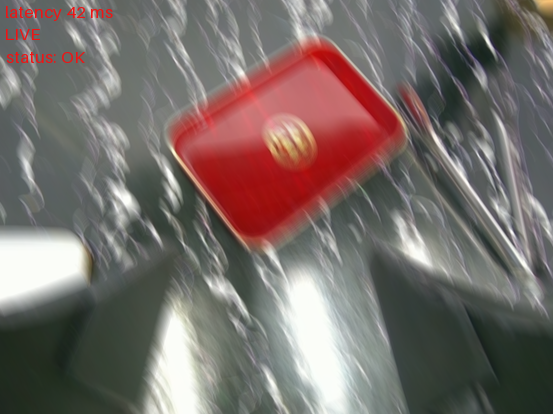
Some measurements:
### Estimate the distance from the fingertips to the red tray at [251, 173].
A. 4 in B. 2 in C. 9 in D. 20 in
C.

